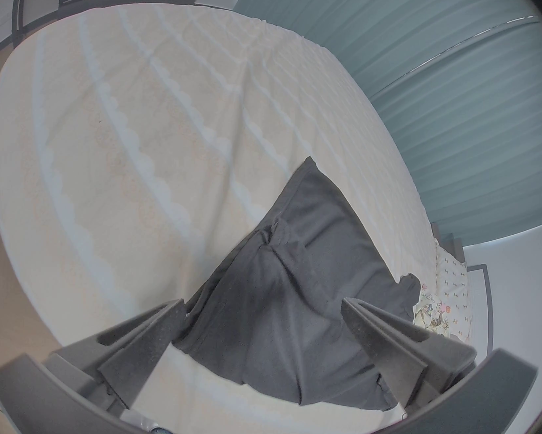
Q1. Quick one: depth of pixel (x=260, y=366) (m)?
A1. 0.129 metres

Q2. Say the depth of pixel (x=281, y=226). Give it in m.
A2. 0.190 metres

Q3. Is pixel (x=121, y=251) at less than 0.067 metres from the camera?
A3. no

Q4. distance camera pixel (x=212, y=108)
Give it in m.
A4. 0.181 metres

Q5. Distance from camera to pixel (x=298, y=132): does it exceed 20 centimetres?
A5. yes

